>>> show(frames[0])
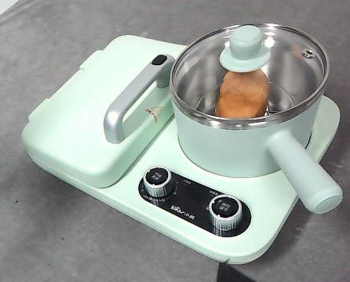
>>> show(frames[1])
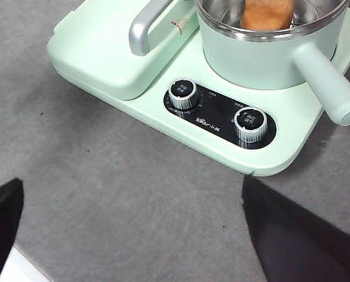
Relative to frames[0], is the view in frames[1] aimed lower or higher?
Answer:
Lower.
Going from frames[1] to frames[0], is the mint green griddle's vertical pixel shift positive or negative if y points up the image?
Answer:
Negative.
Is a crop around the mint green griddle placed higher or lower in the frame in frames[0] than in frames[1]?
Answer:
Lower.
